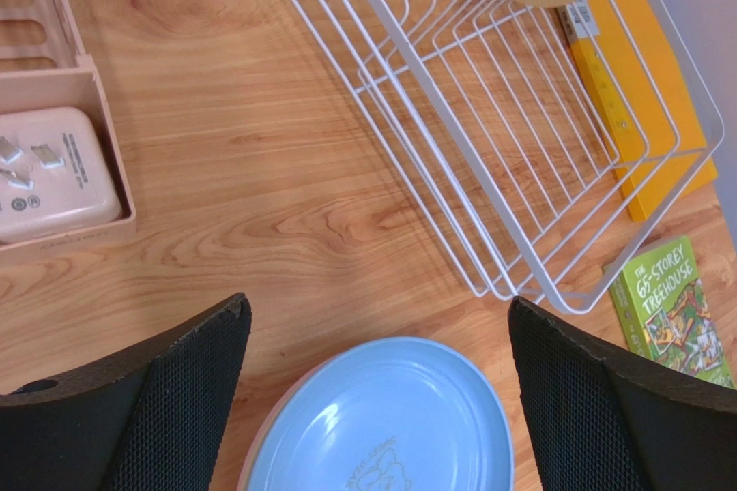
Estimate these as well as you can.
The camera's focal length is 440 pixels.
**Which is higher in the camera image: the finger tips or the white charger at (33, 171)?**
The white charger at (33, 171)

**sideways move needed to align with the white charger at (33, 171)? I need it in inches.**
6.4 inches to the left

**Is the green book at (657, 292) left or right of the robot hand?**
Right

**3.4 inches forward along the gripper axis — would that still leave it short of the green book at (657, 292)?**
Yep

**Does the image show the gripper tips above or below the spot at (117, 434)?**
Above

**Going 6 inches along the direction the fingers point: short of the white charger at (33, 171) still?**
Nope

